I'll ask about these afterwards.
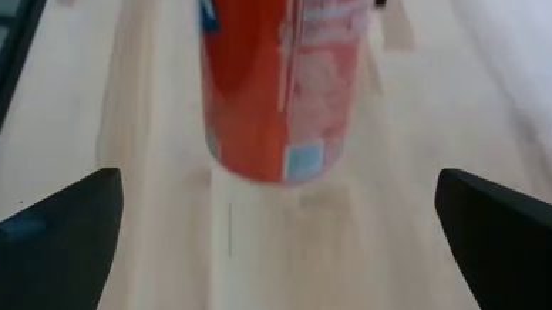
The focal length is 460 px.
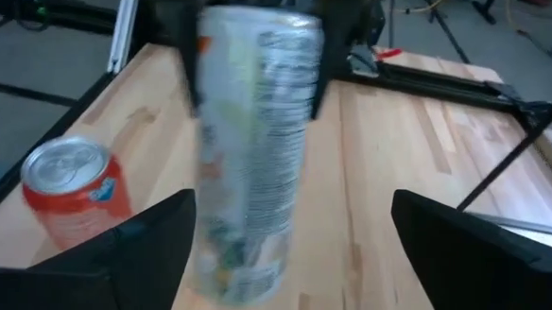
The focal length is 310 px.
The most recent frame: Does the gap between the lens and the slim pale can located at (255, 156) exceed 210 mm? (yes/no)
no
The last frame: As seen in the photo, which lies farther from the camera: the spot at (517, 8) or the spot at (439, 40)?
the spot at (517, 8)
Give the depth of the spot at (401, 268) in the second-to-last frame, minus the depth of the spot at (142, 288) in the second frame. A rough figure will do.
215 mm
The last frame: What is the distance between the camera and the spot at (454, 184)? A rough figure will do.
438 mm
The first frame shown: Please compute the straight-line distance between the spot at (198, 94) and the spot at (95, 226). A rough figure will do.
255 mm
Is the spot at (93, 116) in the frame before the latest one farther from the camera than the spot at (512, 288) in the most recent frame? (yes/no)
yes
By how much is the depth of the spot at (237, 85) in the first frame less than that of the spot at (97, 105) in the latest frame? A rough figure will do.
272 mm
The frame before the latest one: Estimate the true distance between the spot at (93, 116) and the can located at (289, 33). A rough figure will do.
212 mm
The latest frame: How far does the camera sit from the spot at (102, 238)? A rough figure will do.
69 mm
